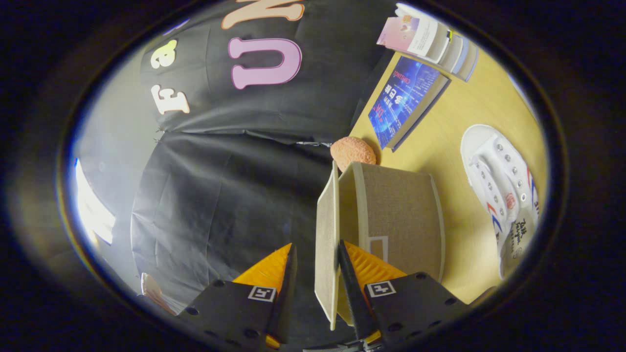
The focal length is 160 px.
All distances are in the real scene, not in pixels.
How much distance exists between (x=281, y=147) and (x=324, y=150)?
0.779 ft

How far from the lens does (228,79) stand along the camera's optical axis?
0.48 metres

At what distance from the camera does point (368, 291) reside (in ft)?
0.21

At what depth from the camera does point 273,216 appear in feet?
2.21

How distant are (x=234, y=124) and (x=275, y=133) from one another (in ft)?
0.83

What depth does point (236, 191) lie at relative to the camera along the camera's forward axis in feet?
2.30

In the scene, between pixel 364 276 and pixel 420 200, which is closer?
pixel 364 276

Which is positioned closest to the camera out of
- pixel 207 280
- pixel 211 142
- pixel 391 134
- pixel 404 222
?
pixel 404 222

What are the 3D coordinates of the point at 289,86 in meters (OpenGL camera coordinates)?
(-0.115, 0.455, -0.547)

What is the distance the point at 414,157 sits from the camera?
29.2cm

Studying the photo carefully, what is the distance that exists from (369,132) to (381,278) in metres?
0.54

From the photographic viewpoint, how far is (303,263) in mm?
593

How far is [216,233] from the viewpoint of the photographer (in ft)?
1.95

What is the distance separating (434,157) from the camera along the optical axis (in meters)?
0.23

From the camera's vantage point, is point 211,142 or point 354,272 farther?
point 211,142

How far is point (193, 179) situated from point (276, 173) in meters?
0.49

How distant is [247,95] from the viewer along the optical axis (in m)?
0.59

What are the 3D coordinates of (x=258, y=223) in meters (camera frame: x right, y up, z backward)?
(-0.256, -0.207, -0.650)

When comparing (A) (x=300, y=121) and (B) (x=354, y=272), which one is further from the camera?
(A) (x=300, y=121)

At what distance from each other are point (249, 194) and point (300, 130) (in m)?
0.44

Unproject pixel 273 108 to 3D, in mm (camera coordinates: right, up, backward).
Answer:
(-202, 396, -654)

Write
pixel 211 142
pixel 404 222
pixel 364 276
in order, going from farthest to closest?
pixel 211 142, pixel 404 222, pixel 364 276

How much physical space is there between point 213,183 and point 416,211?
848 millimetres
